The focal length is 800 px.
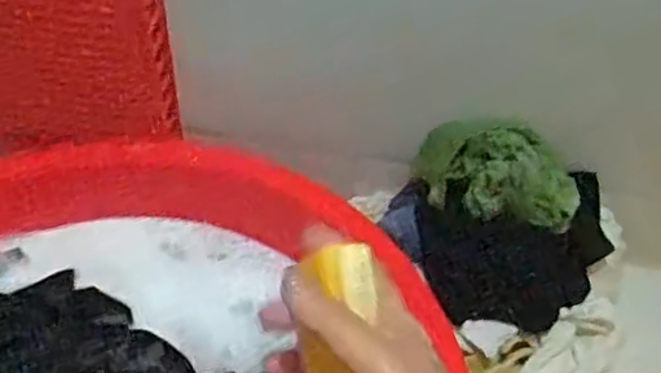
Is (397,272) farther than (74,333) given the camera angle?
No

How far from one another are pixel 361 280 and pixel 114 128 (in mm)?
517

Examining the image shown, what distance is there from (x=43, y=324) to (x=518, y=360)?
479 mm

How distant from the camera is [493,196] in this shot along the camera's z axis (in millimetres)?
787

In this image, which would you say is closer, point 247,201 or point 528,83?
point 247,201

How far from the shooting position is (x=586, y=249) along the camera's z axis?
2.670ft

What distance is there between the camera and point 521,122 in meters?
0.91

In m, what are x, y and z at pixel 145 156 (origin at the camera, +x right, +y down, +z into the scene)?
(-0.187, -0.031, 0.808)

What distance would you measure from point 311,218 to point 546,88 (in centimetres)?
30.7

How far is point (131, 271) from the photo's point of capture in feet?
2.79

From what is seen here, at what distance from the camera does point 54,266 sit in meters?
0.85

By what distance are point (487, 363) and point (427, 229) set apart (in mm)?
144

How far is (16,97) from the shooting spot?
79.8 cm

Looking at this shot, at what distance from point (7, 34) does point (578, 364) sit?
648 millimetres

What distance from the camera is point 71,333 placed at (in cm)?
80.6

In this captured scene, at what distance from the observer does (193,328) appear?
80.4 cm

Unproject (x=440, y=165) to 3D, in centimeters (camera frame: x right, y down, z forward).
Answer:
(11.1, -2.2, 80.1)

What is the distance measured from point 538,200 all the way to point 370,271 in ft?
1.53

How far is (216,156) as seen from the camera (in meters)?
0.79

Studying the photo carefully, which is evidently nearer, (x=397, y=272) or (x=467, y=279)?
(x=397, y=272)

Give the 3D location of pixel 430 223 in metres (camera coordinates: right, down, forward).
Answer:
(0.102, 0.038, 0.818)
